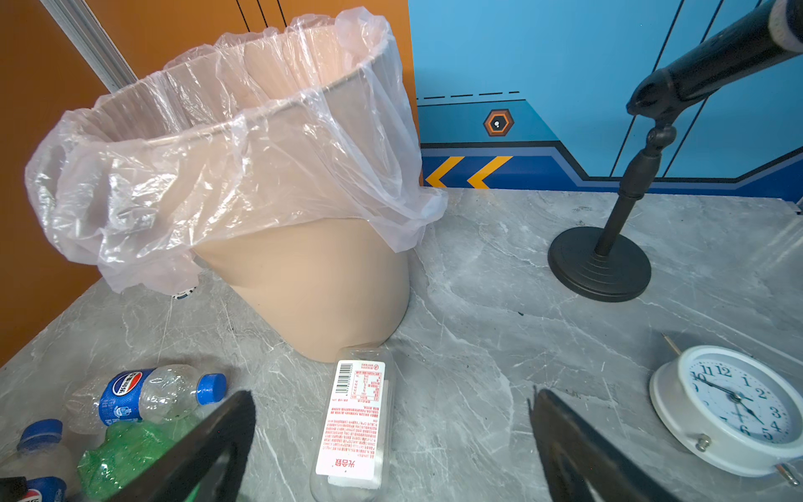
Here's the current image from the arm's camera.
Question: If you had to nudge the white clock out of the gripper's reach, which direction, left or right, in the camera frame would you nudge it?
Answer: Right.

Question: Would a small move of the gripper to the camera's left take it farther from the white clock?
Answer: Yes.

